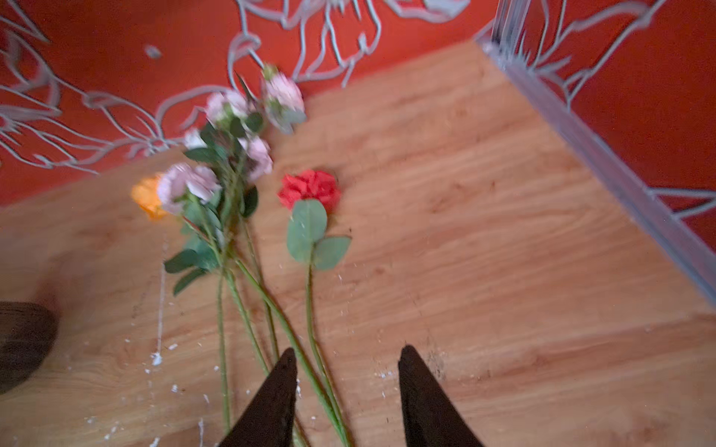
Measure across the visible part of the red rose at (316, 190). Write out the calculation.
Physical size: about 7.3 cm
Edge pixels: (282, 188), (340, 192)
Apparent size = sqrt((340 - 282)^2 + (192 - 188)^2) = 58 px
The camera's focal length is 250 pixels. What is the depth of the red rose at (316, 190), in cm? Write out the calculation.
Depth = focal length * physical size / apparent size = 250 * 7.3 / 58 = 31.5 cm
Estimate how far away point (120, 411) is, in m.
0.276
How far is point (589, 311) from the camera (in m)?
0.226
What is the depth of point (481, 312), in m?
0.244
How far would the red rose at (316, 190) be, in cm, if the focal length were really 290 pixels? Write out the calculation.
Depth = focal length * physical size / apparent size = 290 * 7.3 / 58 = 36.5 cm
